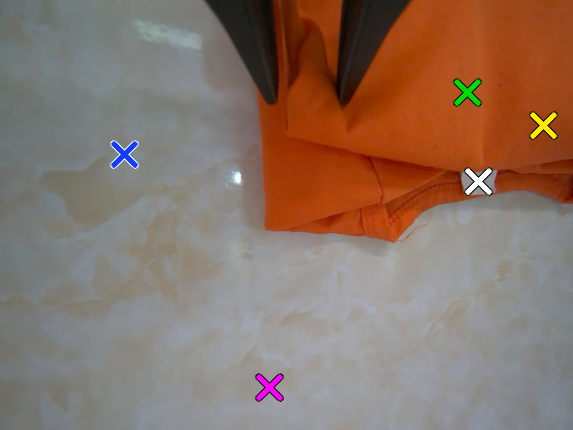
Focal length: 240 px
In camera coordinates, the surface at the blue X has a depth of 5.0 inches.
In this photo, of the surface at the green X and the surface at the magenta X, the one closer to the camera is the surface at the green X.
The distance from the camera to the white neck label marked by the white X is 5.2 inches.
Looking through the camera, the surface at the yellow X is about 4.8 inches away.
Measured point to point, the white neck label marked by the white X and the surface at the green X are 1.9 inches apart.
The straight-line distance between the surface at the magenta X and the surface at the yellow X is 8.5 inches.
